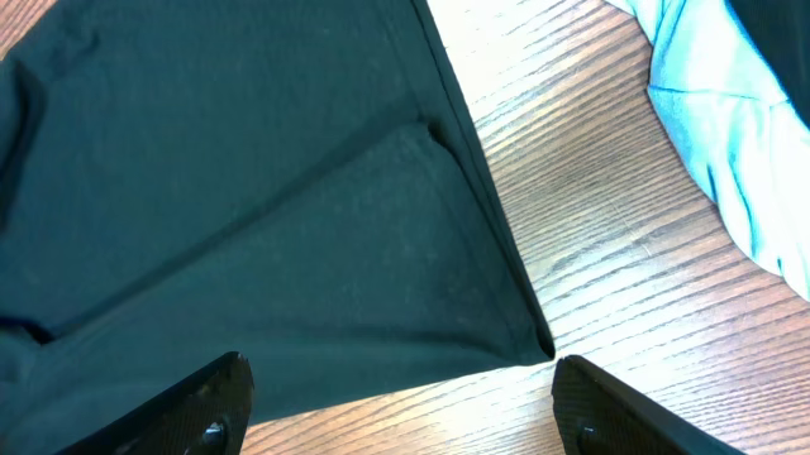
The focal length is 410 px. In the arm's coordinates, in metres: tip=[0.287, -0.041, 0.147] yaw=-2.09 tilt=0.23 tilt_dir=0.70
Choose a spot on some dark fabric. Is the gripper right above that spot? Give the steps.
Dark fabric: pixel (775, 20)
Where the gripper would land: (460, 196)
Error right in the picture ≈ 0.123 m
Error up in the picture ≈ 0.087 m
Picture right, in the arm's axes = (cos(yaw), sin(yaw)) = (cos(-2.09), sin(-2.09)) = (-0.496, -0.868)
Picture up, in the arm's axes = (-sin(yaw), cos(yaw)) = (0.868, -0.496)
Move = error right * picture right + error up * picture up = 0.123 * (-0.496, -0.868) + 0.087 * (0.868, -0.496) = (0.015, -0.150) m
New position = tip + move = (0.287, -0.041) + (0.015, -0.150) = (0.302, -0.191) m
Length of the move = sqrt(0.015^2 + (-0.150)^2) = 0.151 m
Lined up (within 0.02 m)? 0.151 >= 0.02, so no
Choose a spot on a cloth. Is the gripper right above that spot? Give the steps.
Cloth: pixel (738, 133)
Where the gripper would land: (460, 196)
Error right in the picture ≈ 0.122 m
Error up in the picture ≈ 0.042 m
Picture right, in the arm's axes = (cos(yaw), sin(yaw)) = (cos(-2.09), sin(-2.09)) = (-0.496, -0.868)
Picture up, in the arm's axes = (-sin(yaw), cos(yaw)) = (0.868, -0.496)
Move = error right * picture right + error up * picture up = 0.122 * (-0.496, -0.868) + 0.042 * (0.868, -0.496) = (-0.024, -0.127) m
New position = tip + move = (0.287, -0.041) + (-0.024, -0.127) = (0.263, -0.168) m
Length of the move = sqrt((-0.024)^2 + (-0.127)^2) = 0.129 m
Lined up (within 0.02 m)? 0.129 >= 0.02, so no
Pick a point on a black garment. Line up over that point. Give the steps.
Black garment: pixel (251, 207)
Where the gripper would land: (460, 196)
Error right in the picture ≈ -0.138 m
Error up in the picture ≈ -0.018 m
Picture right, in the arm's axes = (cos(yaw), sin(yaw)) = (cos(-2.09), sin(-2.09)) = (-0.496, -0.868)
Picture up, in the arm's axes = (-sin(yaw), cos(yaw)) = (0.868, -0.496)
Move = error right * picture right + error up * picture up = -0.138 * (-0.496, -0.868) + (-0.018) * (0.868, -0.496) = (0.053, 0.129) m
New position = tip + move = (0.287, -0.041) + (0.053, 0.129) = (0.340, 0.088) m
Length of the move = sqrt(0.053^2 + 0.129^2) = 0.139 m
Lined up already (within 0.02 m)? 0.139 >= 0.02, so no
